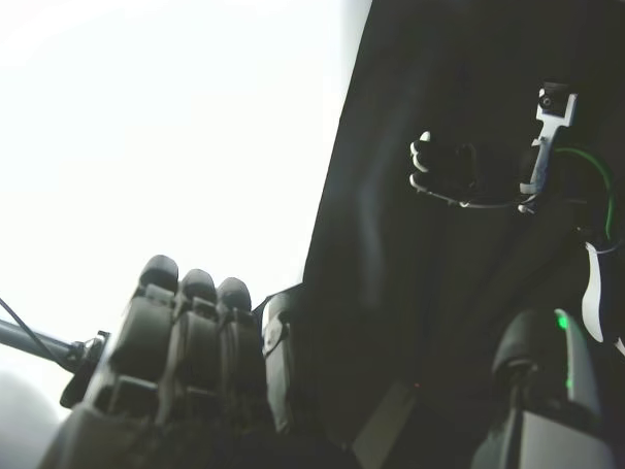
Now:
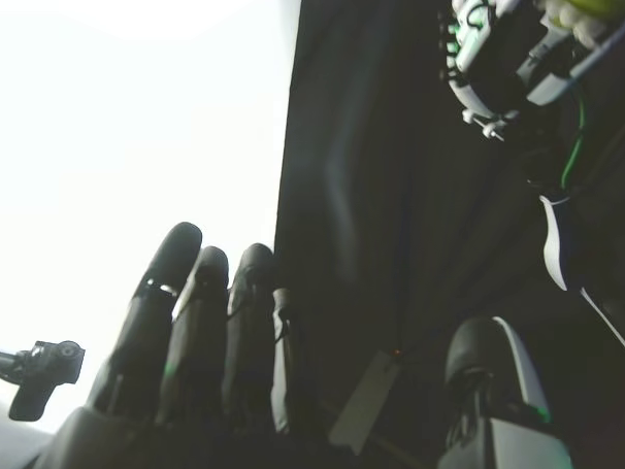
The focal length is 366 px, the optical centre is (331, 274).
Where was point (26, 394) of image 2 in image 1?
[76, 382]
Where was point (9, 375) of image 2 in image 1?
[66, 364]
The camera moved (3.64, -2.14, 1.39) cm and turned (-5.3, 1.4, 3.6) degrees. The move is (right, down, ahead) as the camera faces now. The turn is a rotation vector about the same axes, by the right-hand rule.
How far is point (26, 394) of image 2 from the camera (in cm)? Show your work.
Match in image 1: (76, 382)
Lens distortion: too large to triangulate
Estimated depth ≈ 29.4 cm
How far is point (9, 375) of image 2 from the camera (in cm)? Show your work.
Match in image 1: (66, 364)
Lens distortion: too large to triangulate
Estimated depth ≈ 30.0 cm
